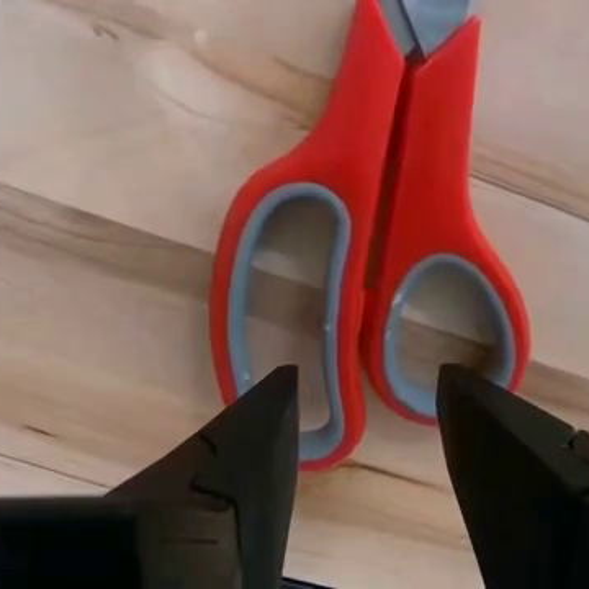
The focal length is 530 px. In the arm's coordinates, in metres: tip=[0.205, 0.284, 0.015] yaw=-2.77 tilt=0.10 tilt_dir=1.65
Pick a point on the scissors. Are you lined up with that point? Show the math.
Scissors: pixel (368, 246)
Going straight down, the gripper lands at: (375, 347)
Error right in the image ≈ -0.003 m
Error up in the image ≈ 0.024 m
Image right, in the arm's axes = (cos(yaw), sin(yaw)) = (cos(-2.77), sin(-2.77)) = (-0.932, -0.363)
Image up, in the arm's axes = (-sin(yaw), cos(yaw)) = (0.363, -0.932)
Move = error right * image right + error up * image up = -0.003 * (-0.932, -0.363) + 0.024 * (0.363, -0.932) = (0.012, -0.021) m
New position = tip + move = (0.205, 0.284) + (0.012, -0.021) = (0.217, 0.263) m
Length of the move = sqrt(0.012^2 + (-0.021)^2) = 0.024 m
Lined up (within 0.02 m)? 0.024 >= 0.02, so no
